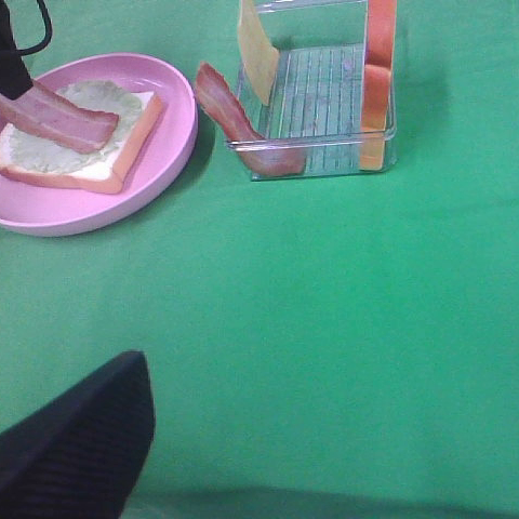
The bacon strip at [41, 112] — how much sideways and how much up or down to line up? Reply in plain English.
22.5 cm to the left and 1.3 cm up to line up with the bacon strip at [41, 112].
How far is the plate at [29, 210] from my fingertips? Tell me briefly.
I'd put it at 41.6 cm.
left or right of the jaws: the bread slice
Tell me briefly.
For the bread slice, it's left.
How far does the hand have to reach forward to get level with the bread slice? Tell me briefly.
About 34.2 cm along the axis.
